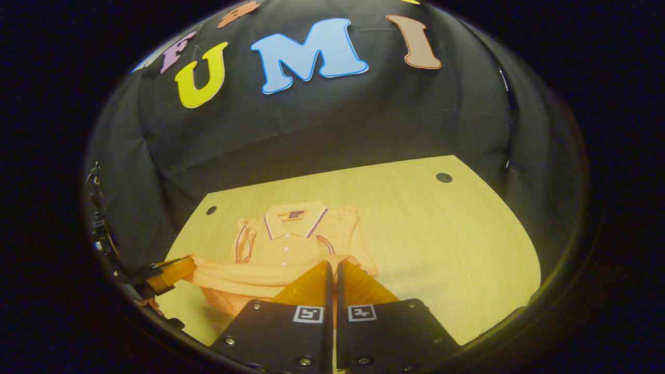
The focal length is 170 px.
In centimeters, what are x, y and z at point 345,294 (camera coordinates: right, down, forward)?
(0.8, 7.4, 8.6)

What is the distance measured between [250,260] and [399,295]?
315mm

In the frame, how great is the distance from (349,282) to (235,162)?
637 millimetres

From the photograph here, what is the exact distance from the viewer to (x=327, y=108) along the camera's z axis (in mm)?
454

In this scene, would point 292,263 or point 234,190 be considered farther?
point 234,190

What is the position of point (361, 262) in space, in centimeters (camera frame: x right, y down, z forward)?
(5.3, 14.8, 27.6)

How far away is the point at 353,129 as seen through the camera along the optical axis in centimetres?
49.8

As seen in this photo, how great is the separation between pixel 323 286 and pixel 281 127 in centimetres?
52.9

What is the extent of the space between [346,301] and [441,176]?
50.1cm

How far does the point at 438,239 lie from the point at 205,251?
60.1 cm

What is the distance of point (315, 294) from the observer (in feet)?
0.281

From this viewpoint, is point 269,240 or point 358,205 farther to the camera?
point 358,205

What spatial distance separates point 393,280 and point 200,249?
518mm

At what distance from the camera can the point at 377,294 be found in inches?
3.27

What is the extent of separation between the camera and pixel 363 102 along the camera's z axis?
0.443 metres

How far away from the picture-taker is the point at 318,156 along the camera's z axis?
55.3 cm

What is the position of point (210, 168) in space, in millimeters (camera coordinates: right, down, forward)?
(-530, -113, 565)

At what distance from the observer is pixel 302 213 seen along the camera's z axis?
410mm

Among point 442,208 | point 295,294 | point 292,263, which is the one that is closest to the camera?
point 295,294

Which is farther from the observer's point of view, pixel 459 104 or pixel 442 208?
pixel 459 104

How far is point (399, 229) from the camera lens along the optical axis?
328mm

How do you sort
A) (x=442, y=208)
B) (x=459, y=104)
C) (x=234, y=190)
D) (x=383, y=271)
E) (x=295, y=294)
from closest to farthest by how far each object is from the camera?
1. (x=295, y=294)
2. (x=383, y=271)
3. (x=442, y=208)
4. (x=459, y=104)
5. (x=234, y=190)

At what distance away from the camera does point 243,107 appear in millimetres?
439
